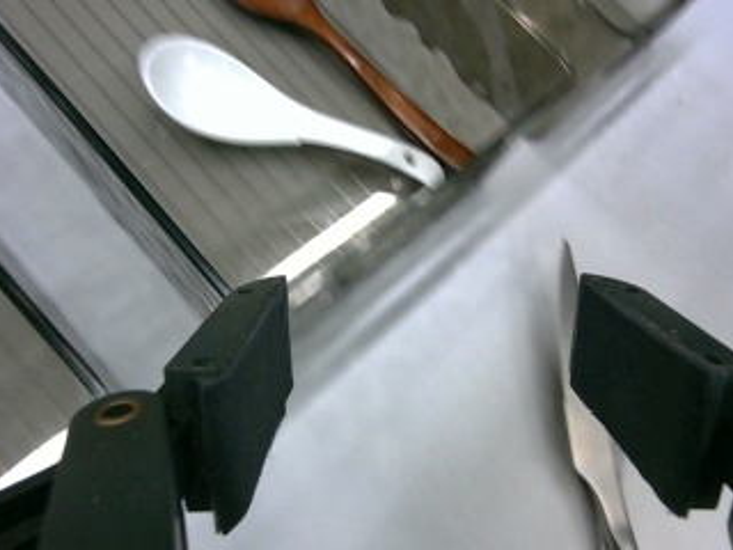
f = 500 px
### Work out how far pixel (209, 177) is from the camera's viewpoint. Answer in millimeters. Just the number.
217

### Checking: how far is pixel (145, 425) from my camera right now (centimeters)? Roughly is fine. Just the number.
7

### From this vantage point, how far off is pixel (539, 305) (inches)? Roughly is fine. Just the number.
9

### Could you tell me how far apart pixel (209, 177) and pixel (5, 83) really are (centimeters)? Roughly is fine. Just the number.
9

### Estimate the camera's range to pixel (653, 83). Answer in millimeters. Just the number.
309

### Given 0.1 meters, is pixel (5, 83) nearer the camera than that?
no

